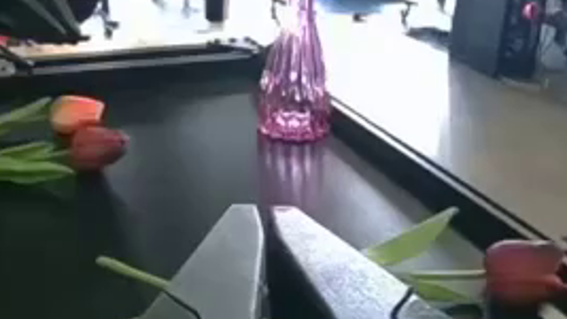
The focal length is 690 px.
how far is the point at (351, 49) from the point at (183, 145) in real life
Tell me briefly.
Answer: Approximately 346.4 cm.
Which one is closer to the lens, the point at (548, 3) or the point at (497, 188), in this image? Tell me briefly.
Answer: It looks like the point at (497, 188) is nearer.
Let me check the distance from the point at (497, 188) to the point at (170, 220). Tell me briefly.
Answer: I get 216.2 cm.
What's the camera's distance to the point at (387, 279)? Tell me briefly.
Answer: 8.2 cm, roughly.
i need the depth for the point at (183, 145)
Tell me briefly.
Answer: Roughly 60.0 cm from the viewpoint.
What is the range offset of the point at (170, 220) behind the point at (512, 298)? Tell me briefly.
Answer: I'd say 7.2 cm.
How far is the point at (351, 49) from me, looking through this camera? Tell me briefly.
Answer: Around 397.7 cm.
